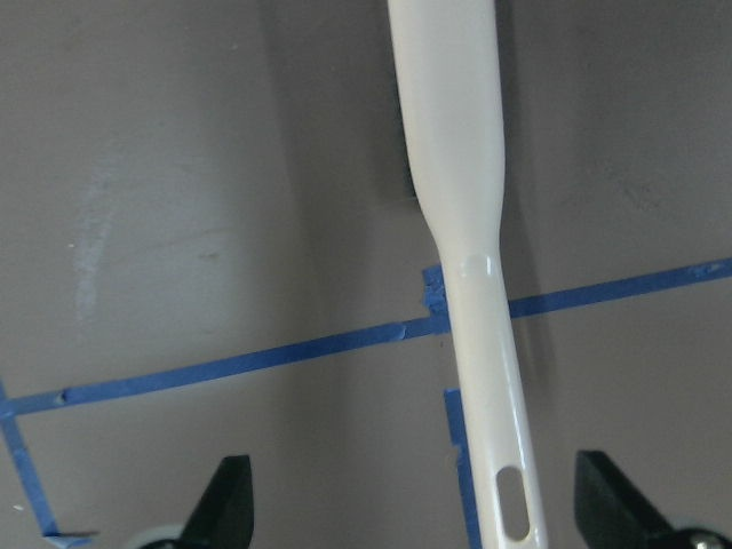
From the viewpoint of this shot, is pixel (x=434, y=485) under 0.7 metres away? (Y/N)
=> Y
Are the camera and pixel (x=694, y=114) separated by more than 0.42 metres? (Y/N)
=> N
Please tell me the depth of pixel (x=307, y=231) as seen from the camera. In metres, please. Roughly is fine.
=> 0.26 metres
How far does pixel (x=607, y=485) lie from the point of view of this shot, in metres? Roughly is fine.
=> 0.13 metres
I need to know if pixel (x=106, y=467) is closer than 0.6 metres to the camera. (Y/N)
=> Y
What's the depth to pixel (x=468, y=165), in metres? Roughly is fine.
=> 0.20 metres
Estimate the distance from the camera to pixel (x=279, y=453). In metres, please. Roughly is fine.
=> 0.29 metres
